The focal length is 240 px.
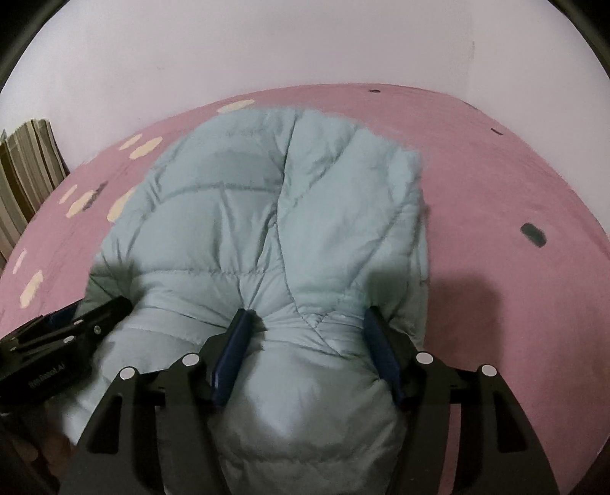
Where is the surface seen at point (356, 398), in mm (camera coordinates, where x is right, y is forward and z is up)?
(16, 67, -48)

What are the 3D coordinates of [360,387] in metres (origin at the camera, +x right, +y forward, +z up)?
(0.018, 0.071, -0.046)

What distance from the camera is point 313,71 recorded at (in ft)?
1.836

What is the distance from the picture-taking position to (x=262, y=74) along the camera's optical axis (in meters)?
0.560

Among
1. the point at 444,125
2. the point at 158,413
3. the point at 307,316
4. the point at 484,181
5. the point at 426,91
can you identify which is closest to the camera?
the point at 158,413

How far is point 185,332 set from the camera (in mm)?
94

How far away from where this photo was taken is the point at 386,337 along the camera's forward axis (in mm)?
80

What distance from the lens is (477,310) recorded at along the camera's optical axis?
0.115 meters

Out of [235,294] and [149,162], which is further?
[149,162]

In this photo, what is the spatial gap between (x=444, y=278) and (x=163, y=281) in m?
0.169

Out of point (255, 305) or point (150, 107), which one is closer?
point (255, 305)

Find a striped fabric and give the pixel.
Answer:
(26, 182)

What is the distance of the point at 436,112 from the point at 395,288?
0.479m

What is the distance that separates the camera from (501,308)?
0.112 m

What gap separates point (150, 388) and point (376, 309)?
0.094 m

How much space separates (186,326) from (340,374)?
73mm

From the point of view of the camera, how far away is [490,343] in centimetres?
10.0

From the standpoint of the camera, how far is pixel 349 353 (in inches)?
3.40

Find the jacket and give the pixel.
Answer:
(286, 213)
